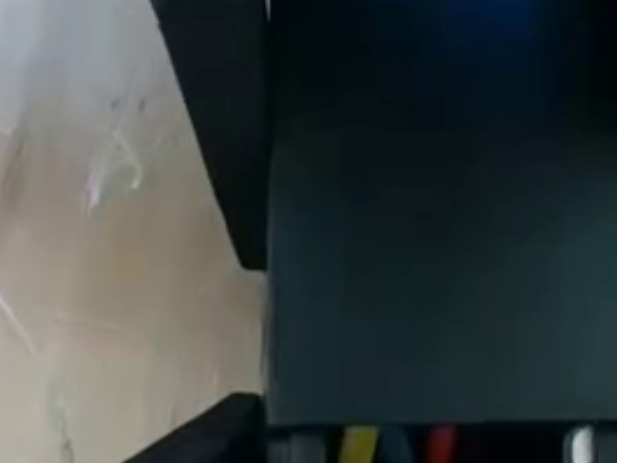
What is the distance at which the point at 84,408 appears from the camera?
127mm

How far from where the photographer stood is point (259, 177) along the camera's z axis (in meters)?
0.10

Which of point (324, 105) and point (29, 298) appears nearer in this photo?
point (324, 105)

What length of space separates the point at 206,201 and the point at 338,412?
73 millimetres

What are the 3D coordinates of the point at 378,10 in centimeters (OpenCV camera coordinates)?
(1.0, -3.1, 10.8)

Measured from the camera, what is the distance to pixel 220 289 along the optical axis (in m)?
0.14

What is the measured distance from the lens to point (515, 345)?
0.283 ft

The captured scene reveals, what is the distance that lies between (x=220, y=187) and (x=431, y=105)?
0.03 m

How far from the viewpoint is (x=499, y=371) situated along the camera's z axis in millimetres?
85

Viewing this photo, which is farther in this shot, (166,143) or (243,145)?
(166,143)

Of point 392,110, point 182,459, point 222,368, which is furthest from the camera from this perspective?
point 222,368

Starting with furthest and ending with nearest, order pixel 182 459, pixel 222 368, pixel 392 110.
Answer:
pixel 222 368 > pixel 392 110 > pixel 182 459

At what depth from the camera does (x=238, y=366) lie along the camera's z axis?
0.439 feet

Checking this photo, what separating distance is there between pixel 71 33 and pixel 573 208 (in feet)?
0.36

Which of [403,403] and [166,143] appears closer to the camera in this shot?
[403,403]

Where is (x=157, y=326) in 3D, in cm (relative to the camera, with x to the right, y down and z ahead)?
(-2.7, 1.7, 13.5)

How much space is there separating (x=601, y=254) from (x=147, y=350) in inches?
3.08

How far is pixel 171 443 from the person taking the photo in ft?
0.28

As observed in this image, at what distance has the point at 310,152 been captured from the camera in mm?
98

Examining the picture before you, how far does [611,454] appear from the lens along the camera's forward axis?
0.282 ft

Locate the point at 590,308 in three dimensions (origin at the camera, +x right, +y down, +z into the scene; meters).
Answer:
(0.034, 0.009, 0.089)

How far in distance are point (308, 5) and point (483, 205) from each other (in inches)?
1.49
